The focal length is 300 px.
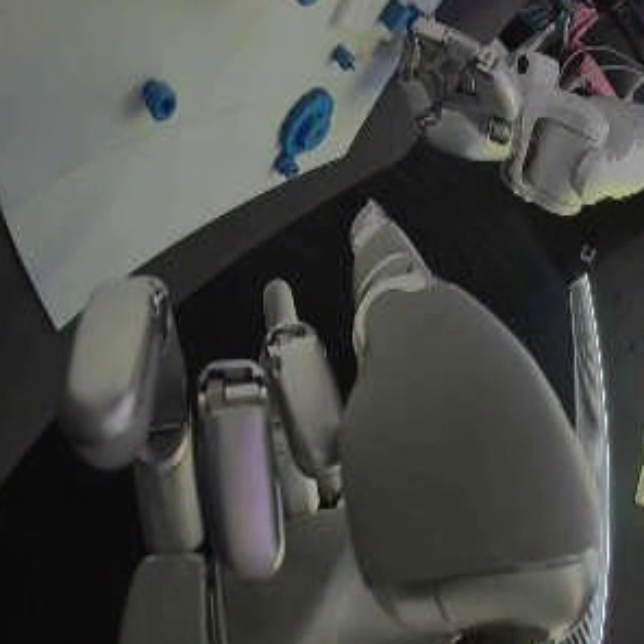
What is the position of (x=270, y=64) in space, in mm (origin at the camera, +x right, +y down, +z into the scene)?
(-38, -139, 171)

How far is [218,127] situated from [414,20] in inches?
7.50

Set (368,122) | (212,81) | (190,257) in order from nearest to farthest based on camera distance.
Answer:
1. (212,81)
2. (190,257)
3. (368,122)

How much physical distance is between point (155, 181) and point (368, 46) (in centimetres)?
21.0

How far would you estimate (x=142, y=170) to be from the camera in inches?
6.02

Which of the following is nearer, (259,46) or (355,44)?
(259,46)

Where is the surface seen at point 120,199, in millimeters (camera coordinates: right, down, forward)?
(-123, -59, 152)

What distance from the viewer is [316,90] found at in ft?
0.757

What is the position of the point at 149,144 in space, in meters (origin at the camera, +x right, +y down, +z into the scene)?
(-0.100, -0.080, 0.143)

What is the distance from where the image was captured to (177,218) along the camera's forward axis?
21.9cm

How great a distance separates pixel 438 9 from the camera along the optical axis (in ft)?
0.817

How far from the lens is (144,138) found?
0.137 meters

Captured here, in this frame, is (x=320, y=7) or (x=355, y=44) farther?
(x=355, y=44)

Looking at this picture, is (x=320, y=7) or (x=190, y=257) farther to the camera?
(x=190, y=257)

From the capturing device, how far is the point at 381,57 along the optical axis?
0.868 feet

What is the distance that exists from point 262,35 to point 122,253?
0.148 metres

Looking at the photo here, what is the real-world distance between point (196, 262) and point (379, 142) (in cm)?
37.5

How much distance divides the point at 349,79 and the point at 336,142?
3.88 inches

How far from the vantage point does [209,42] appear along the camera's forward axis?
12.4 centimetres

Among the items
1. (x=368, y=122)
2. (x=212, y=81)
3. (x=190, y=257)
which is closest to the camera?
(x=212, y=81)

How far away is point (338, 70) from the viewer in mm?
233

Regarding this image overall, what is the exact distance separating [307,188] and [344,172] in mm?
109

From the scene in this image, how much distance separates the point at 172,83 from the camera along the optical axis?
12.6 cm
